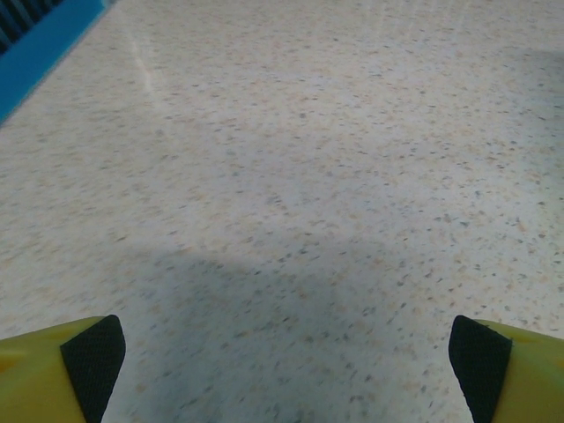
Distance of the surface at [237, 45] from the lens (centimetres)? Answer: ~30.5 centimetres
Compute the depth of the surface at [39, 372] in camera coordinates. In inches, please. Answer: ~2.5 inches
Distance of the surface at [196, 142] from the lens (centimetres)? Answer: ~23.9 centimetres
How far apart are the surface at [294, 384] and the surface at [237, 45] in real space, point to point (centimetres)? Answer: ~27.6 centimetres
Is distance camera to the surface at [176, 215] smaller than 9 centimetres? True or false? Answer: false
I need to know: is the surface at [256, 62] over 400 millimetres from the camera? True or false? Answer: false
